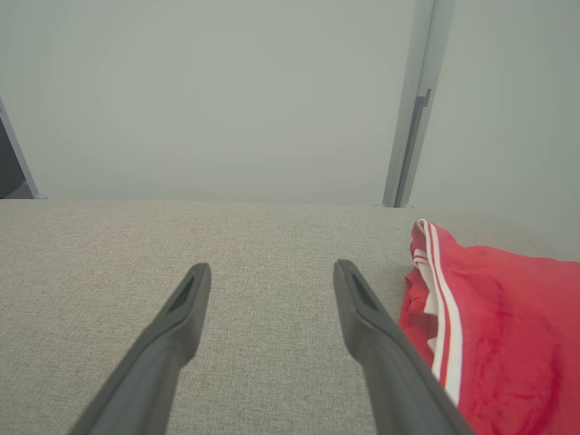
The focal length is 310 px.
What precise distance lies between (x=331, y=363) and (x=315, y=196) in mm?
576

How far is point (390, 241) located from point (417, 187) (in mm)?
435

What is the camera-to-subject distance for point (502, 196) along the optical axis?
2.445ft

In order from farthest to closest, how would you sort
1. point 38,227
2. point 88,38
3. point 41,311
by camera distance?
1. point 88,38
2. point 38,227
3. point 41,311

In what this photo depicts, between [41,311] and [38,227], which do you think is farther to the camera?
[38,227]

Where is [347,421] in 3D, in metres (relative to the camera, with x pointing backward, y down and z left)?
(-0.186, 0.130, -0.037)

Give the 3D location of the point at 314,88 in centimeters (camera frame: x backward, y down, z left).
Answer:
(-67.4, -27.2, -5.0)

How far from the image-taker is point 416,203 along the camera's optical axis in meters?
0.77

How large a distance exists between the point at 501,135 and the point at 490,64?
0.482 feet

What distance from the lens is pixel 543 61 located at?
0.60m

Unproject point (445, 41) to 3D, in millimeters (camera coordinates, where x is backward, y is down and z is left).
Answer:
(-614, -330, -292)

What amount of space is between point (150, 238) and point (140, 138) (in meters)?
0.43

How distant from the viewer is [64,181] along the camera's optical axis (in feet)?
2.49

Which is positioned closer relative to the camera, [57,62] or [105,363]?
[105,363]

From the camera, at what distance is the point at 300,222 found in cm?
41.5

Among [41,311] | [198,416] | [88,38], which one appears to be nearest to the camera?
[198,416]

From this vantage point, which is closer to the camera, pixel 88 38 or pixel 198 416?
pixel 198 416

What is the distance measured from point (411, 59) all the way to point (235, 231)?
508mm

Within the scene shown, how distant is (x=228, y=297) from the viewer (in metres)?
0.28

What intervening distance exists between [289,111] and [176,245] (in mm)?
445

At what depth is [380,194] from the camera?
0.78m

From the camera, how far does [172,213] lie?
0.45m

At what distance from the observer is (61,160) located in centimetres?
73.3
